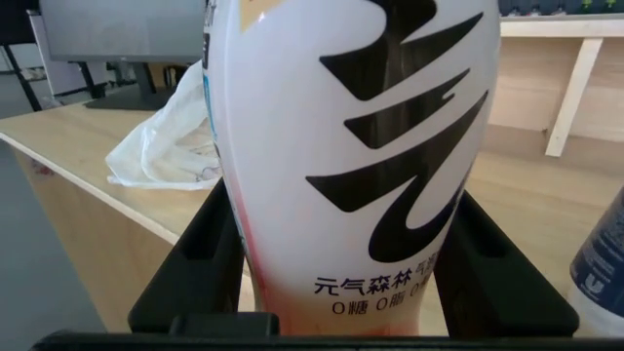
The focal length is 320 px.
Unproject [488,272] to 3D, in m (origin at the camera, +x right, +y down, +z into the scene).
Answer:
(0.042, 0.023, 0.074)

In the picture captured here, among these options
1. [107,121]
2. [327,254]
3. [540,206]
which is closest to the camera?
[327,254]

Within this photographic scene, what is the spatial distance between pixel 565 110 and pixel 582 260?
0.29 m

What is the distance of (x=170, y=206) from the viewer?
39.4cm

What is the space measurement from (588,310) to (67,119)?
0.99m

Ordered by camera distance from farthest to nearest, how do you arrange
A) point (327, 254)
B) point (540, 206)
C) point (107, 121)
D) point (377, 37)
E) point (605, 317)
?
point (107, 121)
point (540, 206)
point (605, 317)
point (327, 254)
point (377, 37)

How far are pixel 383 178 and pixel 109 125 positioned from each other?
800mm

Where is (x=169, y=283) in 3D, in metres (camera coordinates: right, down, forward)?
(-0.031, 0.024, 0.071)

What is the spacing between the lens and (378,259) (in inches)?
2.96

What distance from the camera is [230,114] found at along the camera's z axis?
0.208 feet

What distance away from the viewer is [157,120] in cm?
50.2

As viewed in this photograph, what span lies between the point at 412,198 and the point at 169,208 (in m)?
0.38

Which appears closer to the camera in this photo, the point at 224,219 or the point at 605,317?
the point at 224,219

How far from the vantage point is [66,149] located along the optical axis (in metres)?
0.59

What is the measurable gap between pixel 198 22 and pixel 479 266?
0.81 meters

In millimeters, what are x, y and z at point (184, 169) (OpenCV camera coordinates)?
(-179, -10, 457)

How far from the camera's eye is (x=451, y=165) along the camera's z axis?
7.0cm

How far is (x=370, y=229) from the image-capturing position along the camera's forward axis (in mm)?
70

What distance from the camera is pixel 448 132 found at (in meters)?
0.07

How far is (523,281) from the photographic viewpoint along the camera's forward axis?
0.07 meters

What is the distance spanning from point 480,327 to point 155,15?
0.91m

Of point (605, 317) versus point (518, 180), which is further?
point (518, 180)

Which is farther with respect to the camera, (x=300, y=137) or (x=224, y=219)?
(x=224, y=219)
